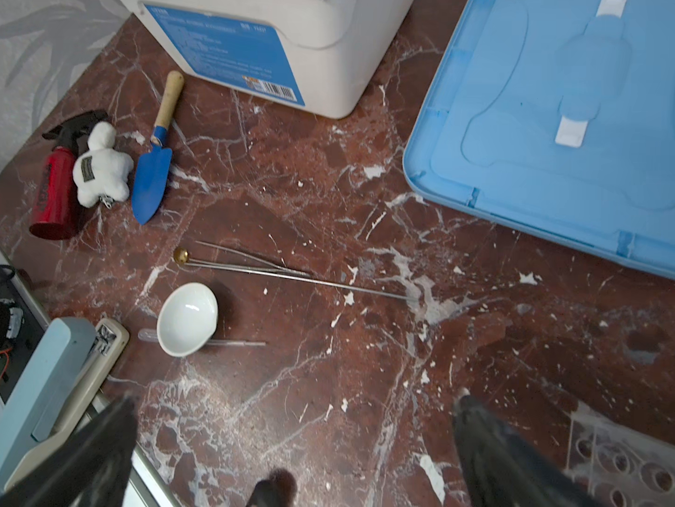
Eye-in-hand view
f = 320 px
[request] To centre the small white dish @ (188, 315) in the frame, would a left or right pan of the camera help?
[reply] left
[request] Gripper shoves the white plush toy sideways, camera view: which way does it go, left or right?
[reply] left
